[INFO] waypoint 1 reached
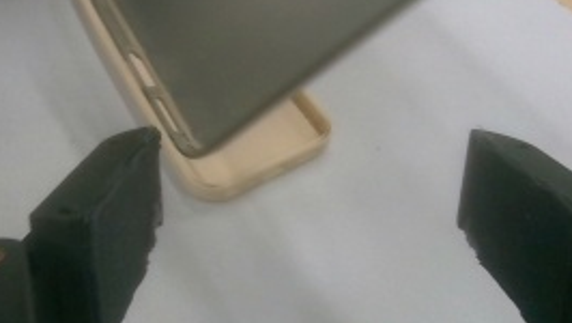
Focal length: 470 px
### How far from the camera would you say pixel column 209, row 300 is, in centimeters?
Its depth is about 19.0 centimeters.

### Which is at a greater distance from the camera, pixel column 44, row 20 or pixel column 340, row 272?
pixel column 44, row 20

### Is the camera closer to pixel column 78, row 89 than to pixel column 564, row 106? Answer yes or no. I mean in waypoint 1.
Yes

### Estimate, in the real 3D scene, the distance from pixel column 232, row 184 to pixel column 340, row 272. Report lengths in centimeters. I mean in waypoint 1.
Around 6.1 centimeters.

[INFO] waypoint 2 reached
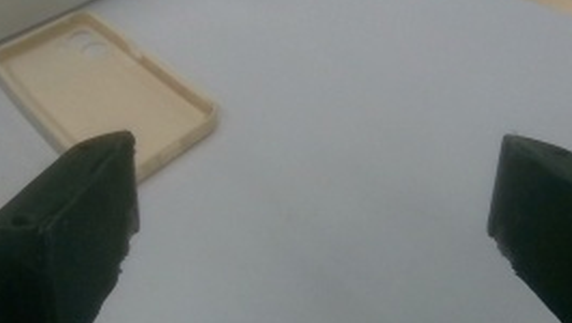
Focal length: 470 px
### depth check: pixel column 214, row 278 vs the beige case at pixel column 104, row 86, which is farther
Looks like the beige case at pixel column 104, row 86.

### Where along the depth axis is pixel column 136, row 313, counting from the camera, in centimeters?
The depth is 20.7 centimeters.

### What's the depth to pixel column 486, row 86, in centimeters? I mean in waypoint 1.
Estimated at 28.7 centimeters.

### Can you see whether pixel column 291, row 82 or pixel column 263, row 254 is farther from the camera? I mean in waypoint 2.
It's pixel column 291, row 82.

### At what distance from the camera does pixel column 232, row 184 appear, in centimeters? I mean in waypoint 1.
21.3 centimeters or so.

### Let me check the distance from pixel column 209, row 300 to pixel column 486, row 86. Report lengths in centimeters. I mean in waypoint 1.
Close to 20.8 centimeters.

